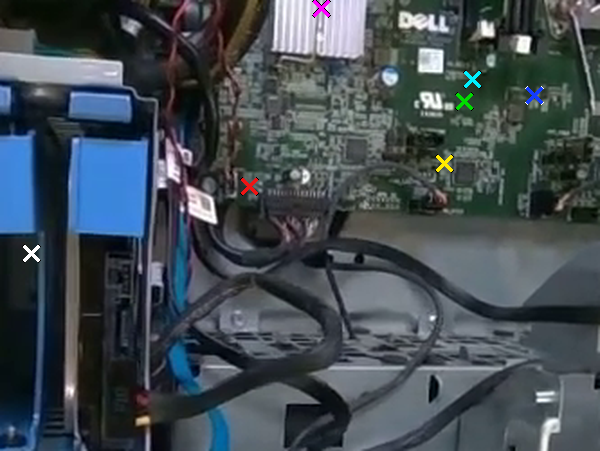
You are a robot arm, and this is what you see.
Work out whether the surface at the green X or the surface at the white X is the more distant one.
the surface at the green X
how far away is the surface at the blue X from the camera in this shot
39.0 centimeters
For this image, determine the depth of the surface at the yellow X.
37.6 centimeters
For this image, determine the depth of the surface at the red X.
34.5 centimeters
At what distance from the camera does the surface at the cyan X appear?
37.9 centimeters
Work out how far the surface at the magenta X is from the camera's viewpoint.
34.8 centimeters
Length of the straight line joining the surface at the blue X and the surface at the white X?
26.3 centimeters
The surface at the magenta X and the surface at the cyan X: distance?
8.7 centimeters
